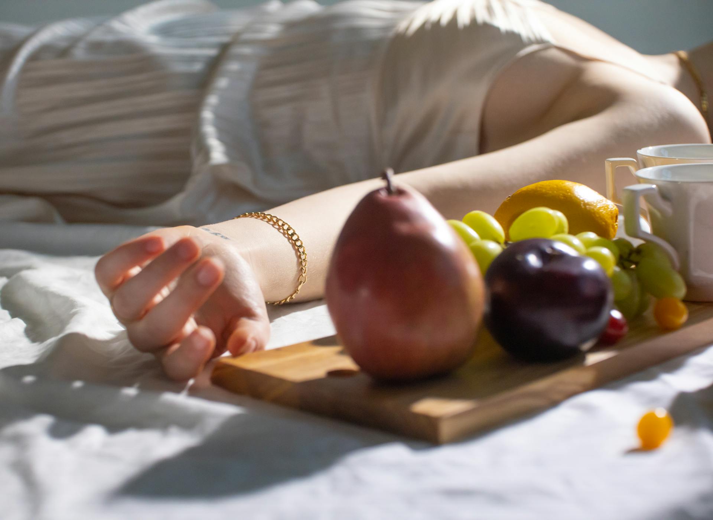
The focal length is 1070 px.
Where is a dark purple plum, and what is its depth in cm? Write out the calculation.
Position in the image: (546, 299)
Endpoints: (486, 285), (607, 315)
Size in pixels = √((607 − 486)² + (315 − 285)²) = 125 px
Real size ≈ 6.2 cm
Depth = focal length × real size / size in pixels = 1070 × 6.2 / 125 = 53.1 cm
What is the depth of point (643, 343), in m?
0.56
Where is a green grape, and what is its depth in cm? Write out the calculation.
Position in the image: (534, 225)
Endpoints: (509, 232), (556, 217)
Size in pixels = √((556 − 509)² + (232 − 217)²) = 49 px
Real size ≈ 2.8 cm
Depth = focal length × real size / size in pixels = 1070 × 2.8 / 49 = 61.1 cm
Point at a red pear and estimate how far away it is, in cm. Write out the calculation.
Position in the image: (403, 287)
Endpoints: (385, 173), (422, 376)
Size in pixels = √((422 − 385)² + (376 − 173)²) = 206 px
Real size ≈ 9.8 cm
Depth = focal length × real size / size in pixels = 1070 × 9.8 / 206 = 50.9 cm
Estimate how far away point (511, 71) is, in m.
1.01
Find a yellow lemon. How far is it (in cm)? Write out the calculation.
Position in the image: (565, 202)
Endpoints: (505, 199), (618, 213)
Size in pixels = √((618 − 505)² + (213 − 199)²) = 114 px
Real size ≈ 7.1 cm
Depth = focal length × real size / size in pixels = 1070 × 7.1 / 114 = 66.6 cm
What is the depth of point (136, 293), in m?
0.58
